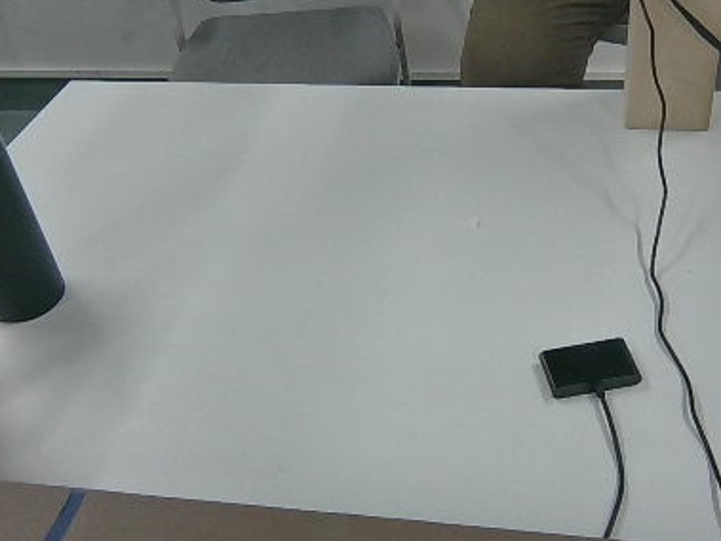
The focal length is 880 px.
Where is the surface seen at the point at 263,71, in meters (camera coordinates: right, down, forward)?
(-0.203, -0.420, 1.886)

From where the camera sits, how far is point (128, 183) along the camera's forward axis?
1014 millimetres

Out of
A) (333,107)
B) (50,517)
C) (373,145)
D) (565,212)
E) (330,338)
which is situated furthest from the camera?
(333,107)

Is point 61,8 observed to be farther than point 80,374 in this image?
Yes

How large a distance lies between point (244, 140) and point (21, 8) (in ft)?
5.965

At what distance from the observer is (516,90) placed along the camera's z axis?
1.077 m

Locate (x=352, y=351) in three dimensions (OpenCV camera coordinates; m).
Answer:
(-0.006, 0.070, 0.769)

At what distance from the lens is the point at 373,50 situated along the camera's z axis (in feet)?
6.284

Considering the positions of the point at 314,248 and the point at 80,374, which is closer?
the point at 80,374

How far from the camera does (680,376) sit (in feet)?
2.304

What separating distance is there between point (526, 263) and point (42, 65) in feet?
7.339

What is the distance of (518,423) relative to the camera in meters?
0.686

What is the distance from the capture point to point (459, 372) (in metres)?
0.736

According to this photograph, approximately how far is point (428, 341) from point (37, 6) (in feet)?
7.177

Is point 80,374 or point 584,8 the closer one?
point 80,374

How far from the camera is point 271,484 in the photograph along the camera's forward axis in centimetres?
67.3

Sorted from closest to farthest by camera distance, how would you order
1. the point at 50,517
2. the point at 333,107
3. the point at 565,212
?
1. the point at 50,517
2. the point at 565,212
3. the point at 333,107

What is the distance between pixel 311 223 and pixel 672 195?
37.4 centimetres

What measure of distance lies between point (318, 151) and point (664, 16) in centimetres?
40.8

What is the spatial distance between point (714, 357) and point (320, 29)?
1.489 m

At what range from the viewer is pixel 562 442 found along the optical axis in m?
0.668

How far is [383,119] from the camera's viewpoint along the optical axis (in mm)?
1062

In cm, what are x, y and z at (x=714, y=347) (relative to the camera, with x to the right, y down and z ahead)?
(29.8, 6.5, 72.1)
